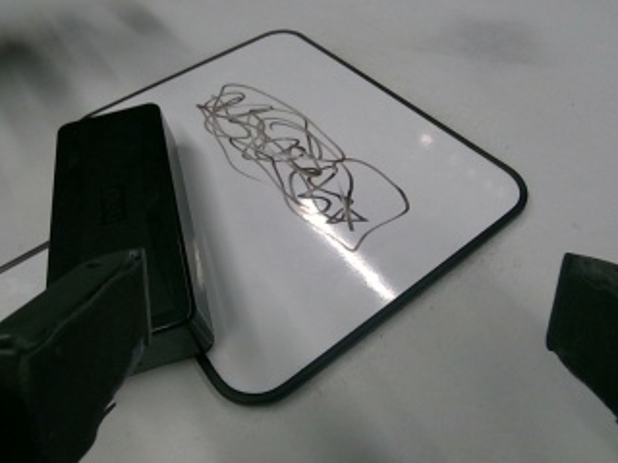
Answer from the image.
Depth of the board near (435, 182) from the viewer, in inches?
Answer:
7.7 inches.
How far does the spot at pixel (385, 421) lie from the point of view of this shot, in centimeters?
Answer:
14.0 centimeters.
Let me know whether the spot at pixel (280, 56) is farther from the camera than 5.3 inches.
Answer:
Yep.
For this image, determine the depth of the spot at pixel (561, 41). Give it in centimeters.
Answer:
26.3 centimeters.
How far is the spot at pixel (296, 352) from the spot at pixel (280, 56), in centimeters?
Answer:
19.7 centimeters.
